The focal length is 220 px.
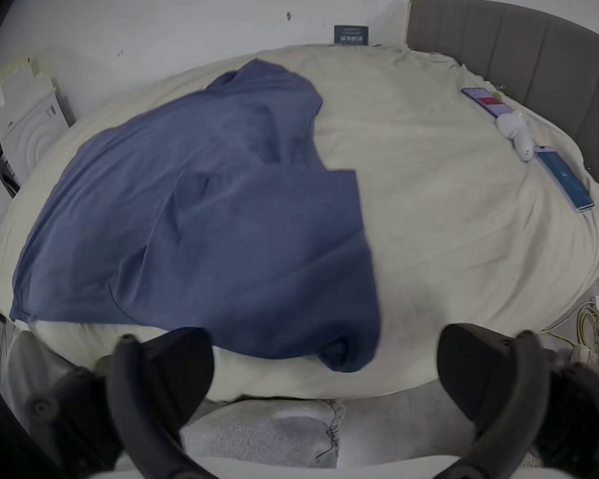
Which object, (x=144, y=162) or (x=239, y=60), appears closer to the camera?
(x=144, y=162)

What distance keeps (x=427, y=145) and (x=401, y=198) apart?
11.1 centimetres

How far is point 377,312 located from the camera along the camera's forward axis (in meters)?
0.133

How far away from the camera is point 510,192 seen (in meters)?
0.171

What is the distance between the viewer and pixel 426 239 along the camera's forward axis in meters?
0.160

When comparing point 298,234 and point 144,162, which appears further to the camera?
point 144,162

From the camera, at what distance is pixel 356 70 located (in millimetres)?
417

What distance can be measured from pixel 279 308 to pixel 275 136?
0.195 m

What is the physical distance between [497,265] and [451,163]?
135mm

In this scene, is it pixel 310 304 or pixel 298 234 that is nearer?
pixel 310 304

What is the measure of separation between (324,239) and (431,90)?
17.01 inches

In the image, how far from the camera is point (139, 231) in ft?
0.651

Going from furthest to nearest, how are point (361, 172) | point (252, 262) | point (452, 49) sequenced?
point (452, 49), point (361, 172), point (252, 262)

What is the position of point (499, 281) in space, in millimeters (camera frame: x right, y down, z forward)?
(159, 38, 127)

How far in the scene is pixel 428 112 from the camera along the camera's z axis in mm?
277

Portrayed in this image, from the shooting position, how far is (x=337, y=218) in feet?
0.563

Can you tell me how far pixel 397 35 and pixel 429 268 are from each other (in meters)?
1.283

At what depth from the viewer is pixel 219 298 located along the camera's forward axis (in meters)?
0.145

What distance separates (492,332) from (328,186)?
16.4cm

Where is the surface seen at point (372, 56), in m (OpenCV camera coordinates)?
(0.218, -0.588, 0.521)

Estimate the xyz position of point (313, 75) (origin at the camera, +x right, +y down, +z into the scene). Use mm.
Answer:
(22, -371, 409)

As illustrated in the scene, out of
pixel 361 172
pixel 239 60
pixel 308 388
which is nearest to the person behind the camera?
pixel 308 388

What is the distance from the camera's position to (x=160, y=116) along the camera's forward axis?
0.355 m
